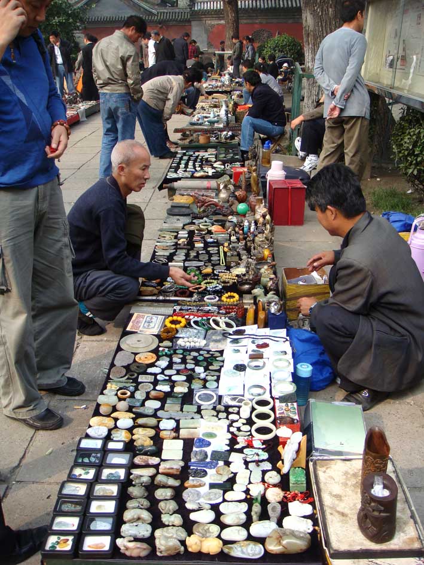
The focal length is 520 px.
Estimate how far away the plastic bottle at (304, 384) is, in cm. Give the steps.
Edge pixels: (305, 362), (298, 405)
Real span ≈ 25.9 cm
Apparent span = √((305 − 298)² + (405 − 362)²) = 44 px
Distance = focal length × real span / apparent span = 520 × 25.9 / 44 = 306.1 cm
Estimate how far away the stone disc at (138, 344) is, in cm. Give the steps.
Edge pixels: (118, 343), (158, 343)
Real span ≈ 25.6 cm
Apparent span = 158 − 118 = 40 px
Distance = focal length × real span / apparent span = 520 × 25.6 / 40 = 332.8 cm
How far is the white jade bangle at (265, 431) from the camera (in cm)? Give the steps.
Edge pixels: (250, 431), (276, 431)
Real span ≈ 12.7 cm
Apparent span = 276 − 250 = 26 px
Distance = focal length × real span / apparent span = 520 × 12.7 / 26 = 254.0 cm
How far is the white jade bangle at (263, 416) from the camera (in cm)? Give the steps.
Edge pixels: (251, 416), (274, 415)
Real span ≈ 12.1 cm
Apparent span = √((274 − 251)² + (416 − 415)²) = 23 px
Distance = focal length × real span / apparent span = 520 × 12.1 / 23 = 273.6 cm
